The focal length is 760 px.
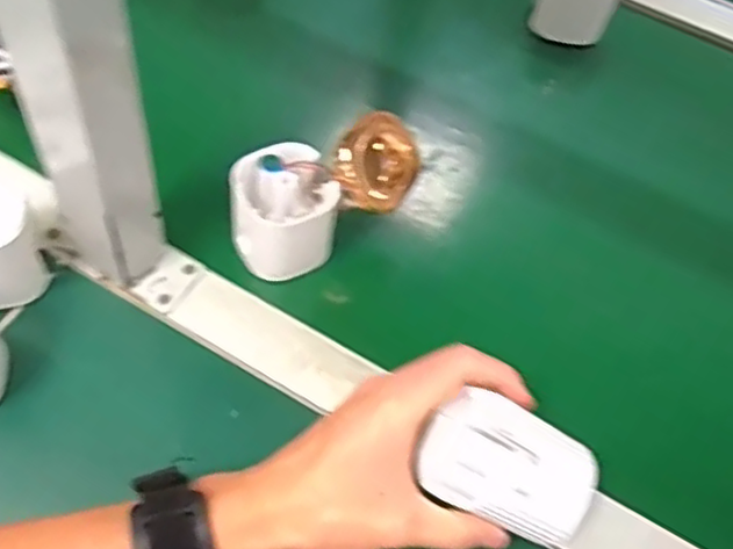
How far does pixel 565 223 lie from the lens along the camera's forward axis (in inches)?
24.84

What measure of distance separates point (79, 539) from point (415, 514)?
0.488 ft

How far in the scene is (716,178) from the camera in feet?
2.008

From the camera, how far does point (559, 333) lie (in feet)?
2.117

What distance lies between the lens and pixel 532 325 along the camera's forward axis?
0.648m

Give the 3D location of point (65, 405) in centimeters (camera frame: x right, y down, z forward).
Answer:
(-17.4, 7.6, 43.1)

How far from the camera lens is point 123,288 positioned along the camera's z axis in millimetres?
448

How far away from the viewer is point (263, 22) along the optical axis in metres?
0.616

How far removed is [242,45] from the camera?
60.3 cm

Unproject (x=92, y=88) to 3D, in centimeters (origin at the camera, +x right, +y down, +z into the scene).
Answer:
(-11.7, -7.9, 31.7)

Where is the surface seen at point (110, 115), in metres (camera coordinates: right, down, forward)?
(-0.117, -0.073, 0.341)

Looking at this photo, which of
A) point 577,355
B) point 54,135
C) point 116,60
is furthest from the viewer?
point 577,355

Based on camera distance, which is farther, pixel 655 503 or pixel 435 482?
pixel 655 503

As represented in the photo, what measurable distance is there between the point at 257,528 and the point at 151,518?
0.154 ft

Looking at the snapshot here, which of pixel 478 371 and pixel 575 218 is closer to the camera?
pixel 478 371

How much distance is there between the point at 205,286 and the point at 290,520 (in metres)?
0.168

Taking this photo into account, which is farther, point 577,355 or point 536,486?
point 577,355

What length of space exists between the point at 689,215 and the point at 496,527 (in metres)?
0.350

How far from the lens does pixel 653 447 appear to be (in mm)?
620

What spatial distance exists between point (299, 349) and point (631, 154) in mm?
329

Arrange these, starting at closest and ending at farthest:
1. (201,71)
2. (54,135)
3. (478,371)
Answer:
(478,371)
(54,135)
(201,71)

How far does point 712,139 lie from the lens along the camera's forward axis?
0.615 meters

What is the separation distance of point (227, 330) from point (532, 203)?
0.981 ft
